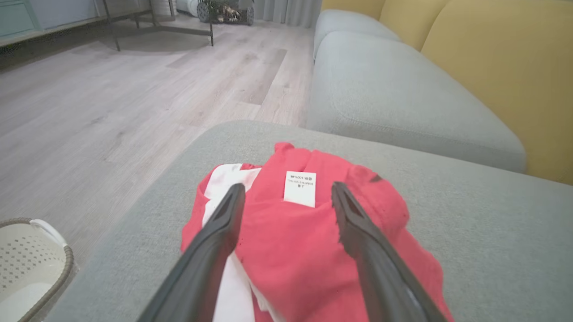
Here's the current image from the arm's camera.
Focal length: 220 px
Looking at this photo, what's the depth of the point at (189, 267)? Answer in a sentence. The camera is 6 cm from the point at (189, 267).
Looking at this photo, what's the depth of the point at (240, 148)? Answer in a sentence. The camera is 34 cm from the point at (240, 148).
Looking at this photo, what's the depth of the point at (356, 95)? Answer in a sentence. The camera is 59 cm from the point at (356, 95).
Looking at this photo, what's the depth of the point at (70, 41)? Answer in a sentence. The camera is 161 cm from the point at (70, 41).
